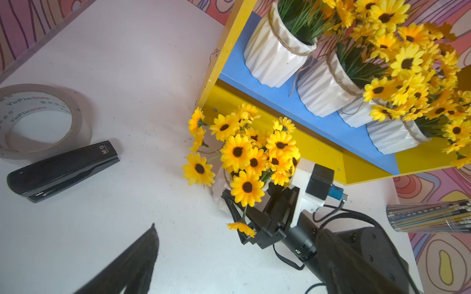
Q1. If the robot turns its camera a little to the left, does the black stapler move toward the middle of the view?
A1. yes

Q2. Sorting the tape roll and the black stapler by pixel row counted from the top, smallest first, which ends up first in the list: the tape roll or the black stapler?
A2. the tape roll

